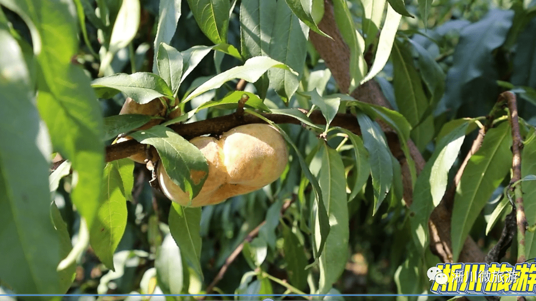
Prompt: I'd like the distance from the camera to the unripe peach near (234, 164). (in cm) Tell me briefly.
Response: From the viewpoint of this photo, the unripe peach near (234, 164) is 54.3 cm away.

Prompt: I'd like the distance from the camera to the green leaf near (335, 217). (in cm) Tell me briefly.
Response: From the viewpoint of this photo, the green leaf near (335, 217) is 60.9 cm away.

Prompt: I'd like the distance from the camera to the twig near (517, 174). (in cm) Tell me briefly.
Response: From the viewpoint of this photo, the twig near (517, 174) is 58.6 cm away.

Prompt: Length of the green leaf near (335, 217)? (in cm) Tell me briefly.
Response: Tip to tip, the green leaf near (335, 217) measures about 11.1 cm.

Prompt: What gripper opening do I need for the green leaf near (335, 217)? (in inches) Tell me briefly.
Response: To grasp the green leaf near (335, 217), the gripper must open about 1.0 in.

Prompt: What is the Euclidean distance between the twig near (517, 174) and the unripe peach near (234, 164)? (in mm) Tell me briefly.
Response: As the crow flies, the twig near (517, 174) to the unripe peach near (234, 164) is 212 mm.

